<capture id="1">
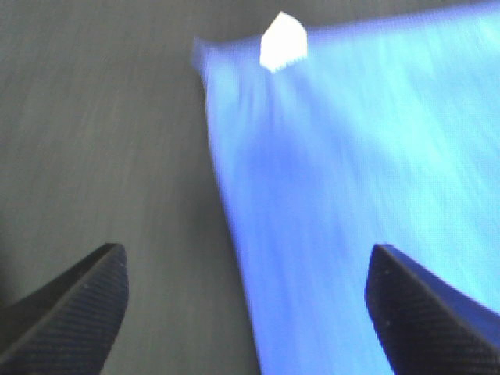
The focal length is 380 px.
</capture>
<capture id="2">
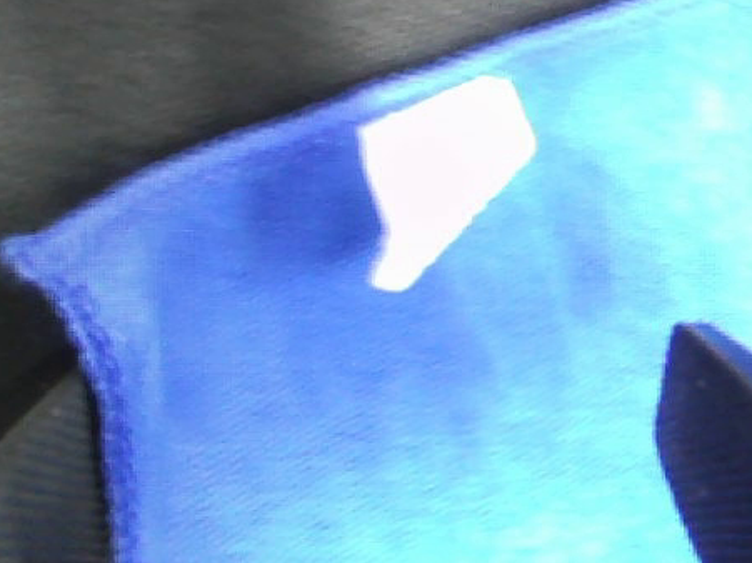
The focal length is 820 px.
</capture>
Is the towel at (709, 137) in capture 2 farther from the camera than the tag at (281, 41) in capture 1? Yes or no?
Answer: no
